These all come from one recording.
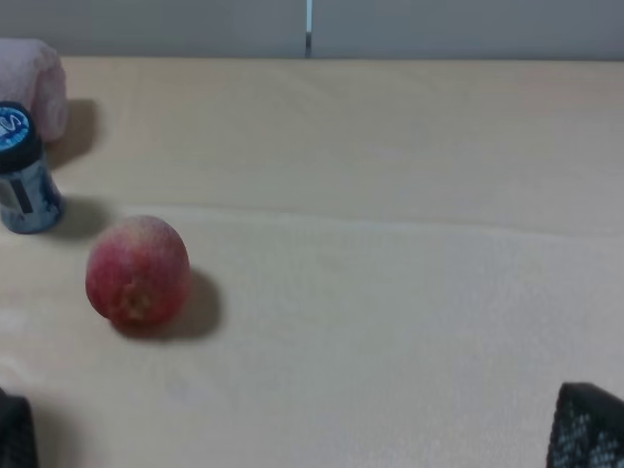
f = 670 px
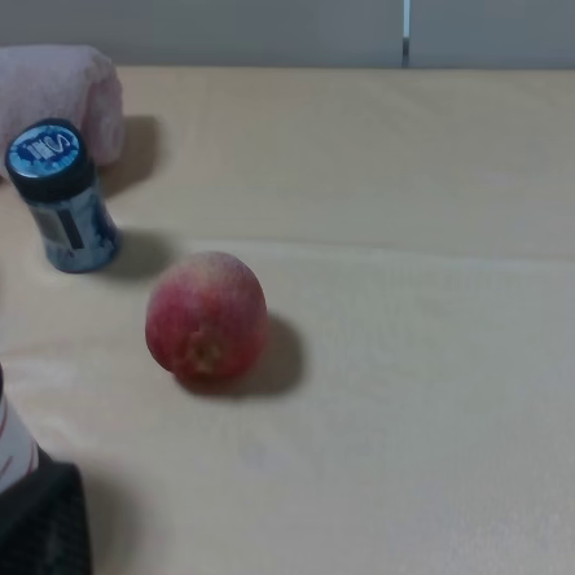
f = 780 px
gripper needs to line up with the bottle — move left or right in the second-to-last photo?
left
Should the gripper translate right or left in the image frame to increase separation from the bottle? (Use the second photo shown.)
right
